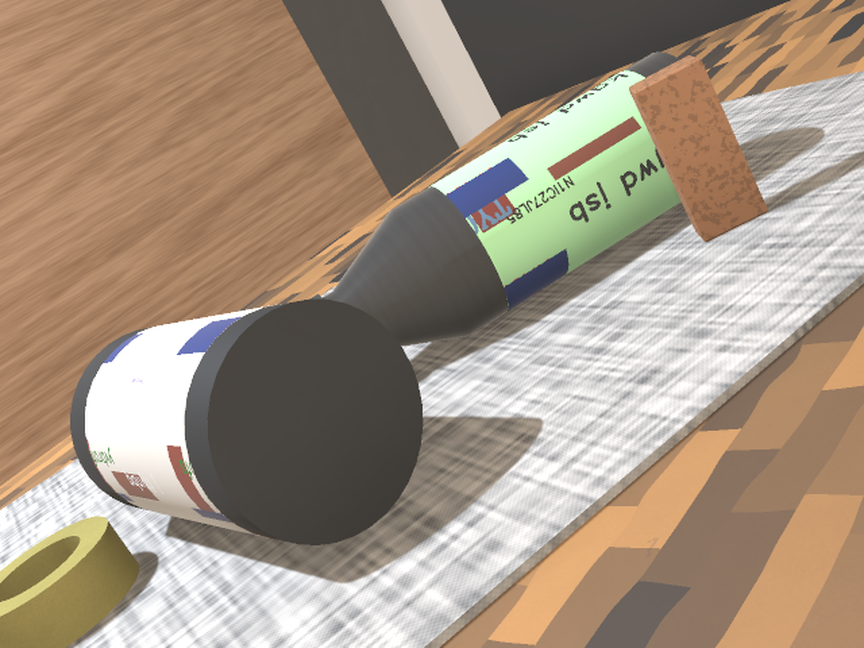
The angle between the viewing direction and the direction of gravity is 74°.
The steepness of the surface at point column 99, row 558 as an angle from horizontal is 90°.
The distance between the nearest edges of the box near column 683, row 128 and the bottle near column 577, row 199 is 1.7 centimeters.
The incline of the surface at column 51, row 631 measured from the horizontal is 90°.
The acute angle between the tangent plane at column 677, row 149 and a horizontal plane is 90°.
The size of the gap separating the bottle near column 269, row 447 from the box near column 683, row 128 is 11.5 centimeters.
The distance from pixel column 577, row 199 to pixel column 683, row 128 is 4.7 centimeters.
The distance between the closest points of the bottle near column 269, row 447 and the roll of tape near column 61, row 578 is 0.7 centimeters.
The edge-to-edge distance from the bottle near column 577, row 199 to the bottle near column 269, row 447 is 1.3 centimeters.
